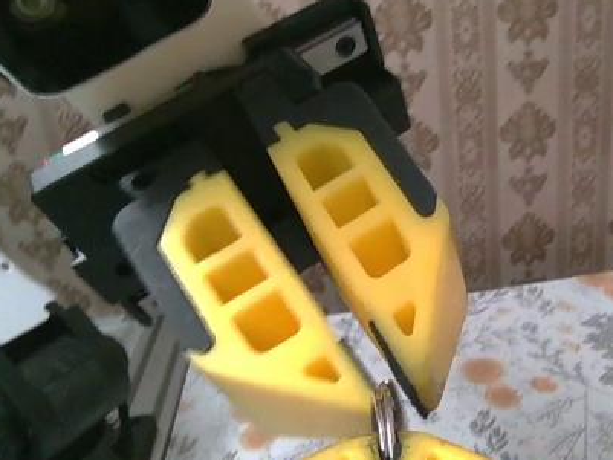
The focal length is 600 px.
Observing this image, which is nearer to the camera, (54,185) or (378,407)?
(378,407)

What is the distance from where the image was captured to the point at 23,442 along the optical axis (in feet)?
1.16

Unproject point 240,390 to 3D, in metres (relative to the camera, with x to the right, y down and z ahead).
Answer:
(-0.012, 0.031, 0.117)

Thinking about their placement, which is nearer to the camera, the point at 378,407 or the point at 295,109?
the point at 378,407

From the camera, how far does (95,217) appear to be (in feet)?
0.50

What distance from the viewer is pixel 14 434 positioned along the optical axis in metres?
0.35

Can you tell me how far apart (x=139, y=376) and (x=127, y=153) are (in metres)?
0.49

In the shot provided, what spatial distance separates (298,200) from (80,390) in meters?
0.29

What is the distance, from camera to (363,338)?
0.59 m

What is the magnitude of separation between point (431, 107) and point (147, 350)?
0.40 m

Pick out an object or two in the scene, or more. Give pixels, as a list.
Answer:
- keyring [385,419]

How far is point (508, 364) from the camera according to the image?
52.0 cm

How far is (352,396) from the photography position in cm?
10.8

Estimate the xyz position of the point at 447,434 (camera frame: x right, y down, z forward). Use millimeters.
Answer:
(109, 158, 449)

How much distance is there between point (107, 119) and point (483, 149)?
58.9 cm

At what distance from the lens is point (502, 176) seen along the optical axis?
692 millimetres

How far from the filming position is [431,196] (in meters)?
0.12
